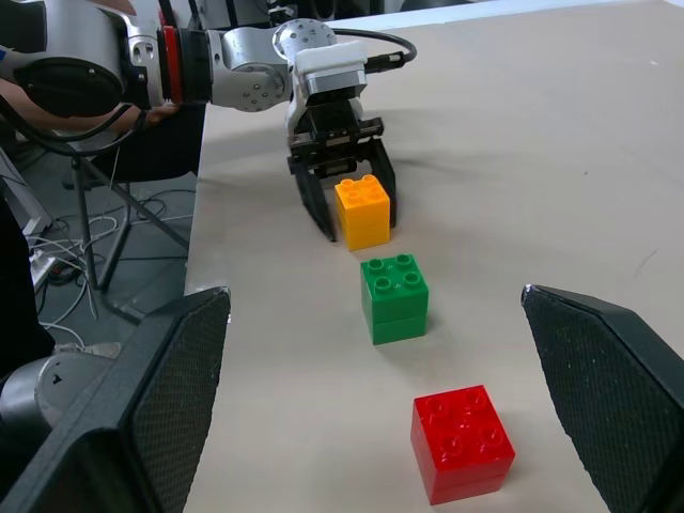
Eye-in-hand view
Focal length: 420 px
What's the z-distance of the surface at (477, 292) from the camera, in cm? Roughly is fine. Somewhere near 26cm.
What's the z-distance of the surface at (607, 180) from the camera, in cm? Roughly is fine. Somewhere near 34cm.
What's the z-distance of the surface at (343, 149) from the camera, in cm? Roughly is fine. Somewhere near 33cm.
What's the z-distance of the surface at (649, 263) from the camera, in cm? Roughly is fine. Somewhere near 27cm.
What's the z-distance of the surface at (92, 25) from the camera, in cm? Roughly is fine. Somewhere near 29cm.
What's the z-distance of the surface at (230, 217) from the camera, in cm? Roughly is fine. Somewhere near 34cm.
